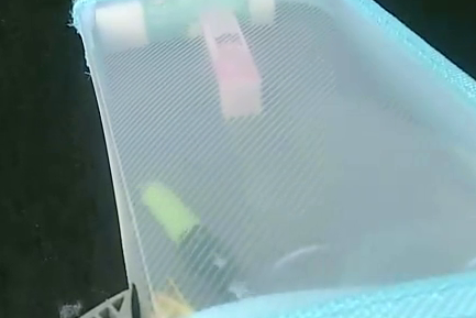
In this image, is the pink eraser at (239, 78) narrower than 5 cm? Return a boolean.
True

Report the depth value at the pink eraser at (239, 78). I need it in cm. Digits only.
23.7

